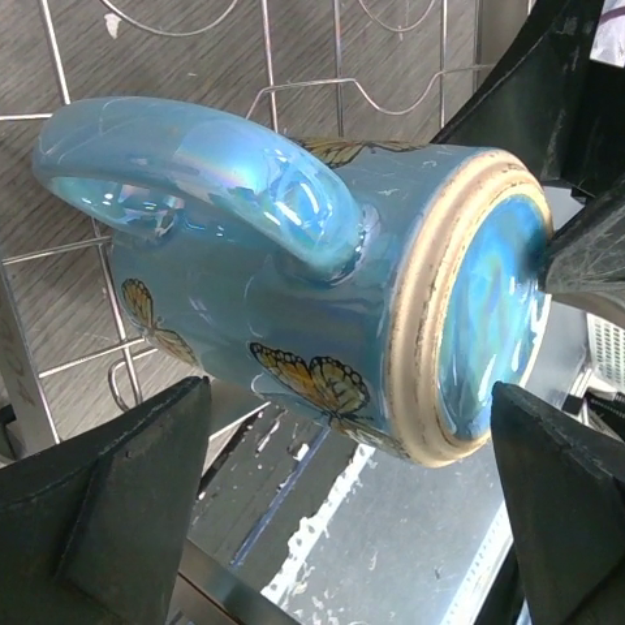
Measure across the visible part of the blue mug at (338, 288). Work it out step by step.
True size: about 12.3 cm
Endpoints: (111, 254), (544, 320)
Size in pixels = sqrt((544 - 111)^2 + (320 - 254)^2) = 438 px
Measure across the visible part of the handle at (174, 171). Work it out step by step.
True size: about 6.6 cm
Endpoints: (38, 141), (361, 214)
Size in pixels = sqrt((361 - 38)^2 + (214 - 141)^2) = 331 px
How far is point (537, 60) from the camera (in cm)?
21.2
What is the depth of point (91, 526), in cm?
8.1
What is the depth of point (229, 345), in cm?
14.0
